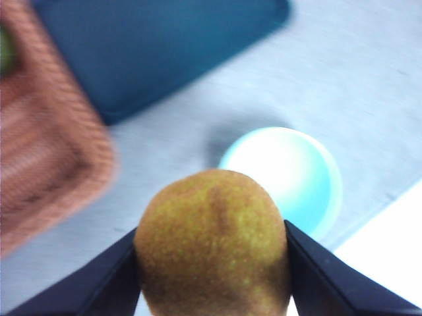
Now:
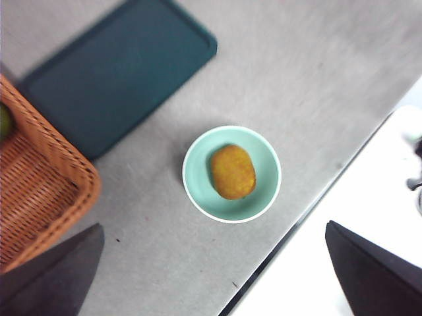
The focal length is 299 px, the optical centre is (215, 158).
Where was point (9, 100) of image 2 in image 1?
[16, 26]
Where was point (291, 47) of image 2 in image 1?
[375, 39]
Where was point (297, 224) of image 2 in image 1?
hidden
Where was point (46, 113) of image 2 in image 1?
[60, 50]
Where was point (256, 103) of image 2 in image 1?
[317, 100]
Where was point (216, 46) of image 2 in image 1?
[287, 14]
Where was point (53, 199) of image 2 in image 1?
[50, 165]
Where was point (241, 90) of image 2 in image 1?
[304, 79]
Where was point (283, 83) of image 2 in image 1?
[354, 83]
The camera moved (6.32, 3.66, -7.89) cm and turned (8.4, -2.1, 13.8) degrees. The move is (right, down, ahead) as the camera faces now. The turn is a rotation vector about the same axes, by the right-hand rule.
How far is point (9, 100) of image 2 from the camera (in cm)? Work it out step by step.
Match in image 1: (16, 26)
Lens distortion: small
Corrected for the turn = (16, 26) rotated by (-8.4, 2.1, -13.8) degrees = (20, 123)
Disparity in y = 123 - 100 = 23 px
Pixels from centre = 123 - 158 = -35 px
Depth = (focal length * move down - pixels from centre * move ahead) / disparity = (299 * 3.66 - (-35) * (-7.89)) / 23 = (1094.34 - 276.15) / 23 = 818.19 / 23 = 35.6 cm
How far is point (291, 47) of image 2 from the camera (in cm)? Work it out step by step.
Match in image 1: (375, 39)
Lens distortion: small
Corrected for the turn = (375, 39) rotated by (-8.4, 2.1, -13.8) degrees = (353, 51)
Disparity in x = 353 - 291 = 62 px
Pixels from centre = 353 - 215 = 138 px
Depth = (focal length * move right - pixels from centre * move ahead) / disparity = (299 * 6.32 - 138 * (-7.89)) / 62 = (1889.68 - (-1088.82)) / 62 = 2978.5 / 62 = 48.0 cm
